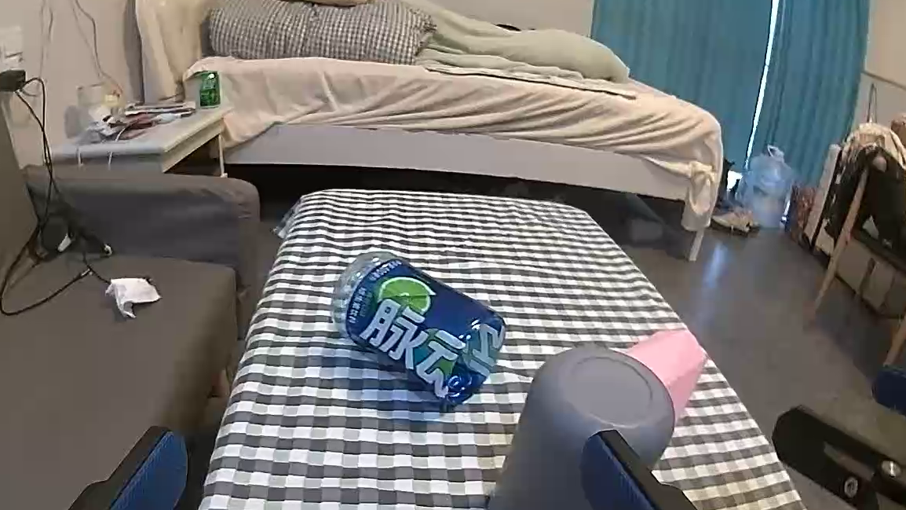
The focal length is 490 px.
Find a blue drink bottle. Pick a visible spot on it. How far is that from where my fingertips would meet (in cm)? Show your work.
Where the fingertips would meet: pixel (380, 421), depth: about 13.1 cm
Blue drink bottle: pixel (397, 312), depth: about 31.0 cm
Forward = object depth - fingertip depth = 31.0 - 13.1 = 17.9 cm
Right of the fingertips: about 1.1 cm
Down from the fingertips: about -2.4 cm
Total distance = sqrt(forward^2 + right^2 + down^2) = sqrt(17.9^2 + 1.1^2 + (-2.4)^2) = 18.1 cm
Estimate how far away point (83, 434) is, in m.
0.512
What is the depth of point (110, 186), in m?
0.842
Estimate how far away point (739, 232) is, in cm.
204.5
